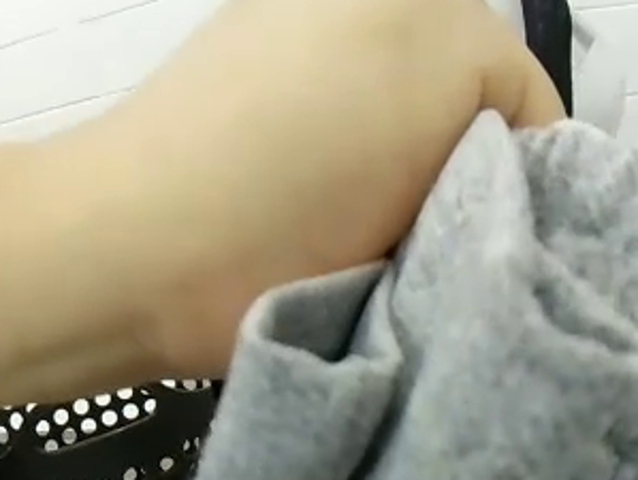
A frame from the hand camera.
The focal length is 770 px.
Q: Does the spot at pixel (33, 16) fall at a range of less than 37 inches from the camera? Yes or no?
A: No.
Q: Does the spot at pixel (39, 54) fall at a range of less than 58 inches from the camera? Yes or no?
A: No.
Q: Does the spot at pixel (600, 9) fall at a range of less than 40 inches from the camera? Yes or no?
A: No.
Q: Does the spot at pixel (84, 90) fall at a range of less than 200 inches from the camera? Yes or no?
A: Yes.
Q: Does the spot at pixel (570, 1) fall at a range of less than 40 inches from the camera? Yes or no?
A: No.
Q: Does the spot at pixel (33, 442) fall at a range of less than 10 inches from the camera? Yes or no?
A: No.
